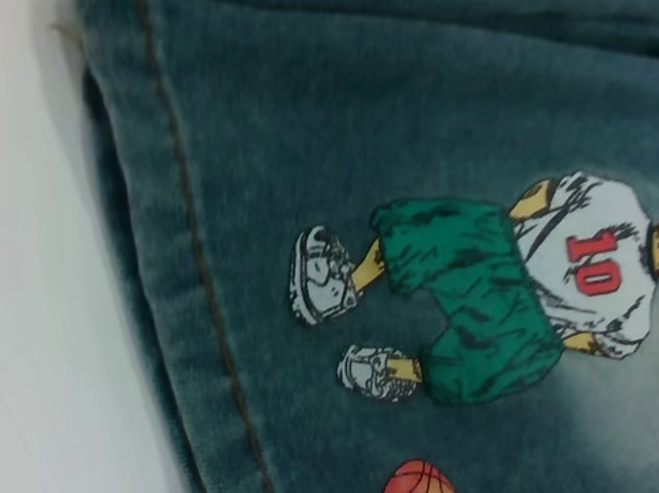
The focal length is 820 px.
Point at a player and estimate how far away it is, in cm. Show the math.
Pixel: (547, 278)
Edge pixels: (480, 204), (510, 393)
Size in pixels = √((510 − 480)² + (393 − 204)²) = 191 px
Actual size ≈ 5.6 cm
Distance = focal length × actual size ÷ size in pixels = 820 × 5.6 ÷ 191 = 24.0 cm
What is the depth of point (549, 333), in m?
0.245
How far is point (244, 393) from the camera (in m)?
0.195
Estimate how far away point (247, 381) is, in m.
0.195
